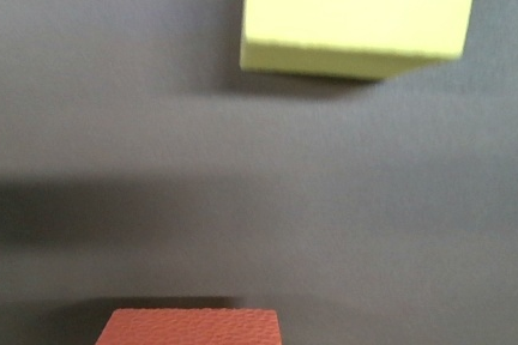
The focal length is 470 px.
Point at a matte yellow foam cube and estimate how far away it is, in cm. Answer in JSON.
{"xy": [338, 8], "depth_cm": 12.2}
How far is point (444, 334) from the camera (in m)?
0.204
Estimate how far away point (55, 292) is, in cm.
20.1
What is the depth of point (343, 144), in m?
0.186
